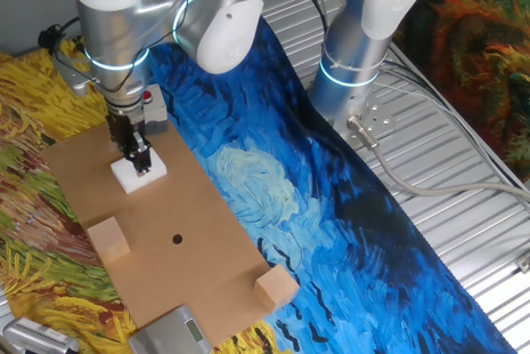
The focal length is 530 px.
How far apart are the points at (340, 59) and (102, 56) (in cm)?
49.1
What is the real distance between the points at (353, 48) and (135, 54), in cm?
44.1
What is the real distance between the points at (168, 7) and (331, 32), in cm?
41.0
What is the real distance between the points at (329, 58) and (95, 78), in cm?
48.5
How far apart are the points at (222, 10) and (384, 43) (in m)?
0.422
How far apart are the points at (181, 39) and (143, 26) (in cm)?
5.9
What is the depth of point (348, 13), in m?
0.963
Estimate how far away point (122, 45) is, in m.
0.779
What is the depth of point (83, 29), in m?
0.774
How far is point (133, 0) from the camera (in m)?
0.728
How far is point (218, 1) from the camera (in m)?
0.724
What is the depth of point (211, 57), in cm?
75.9
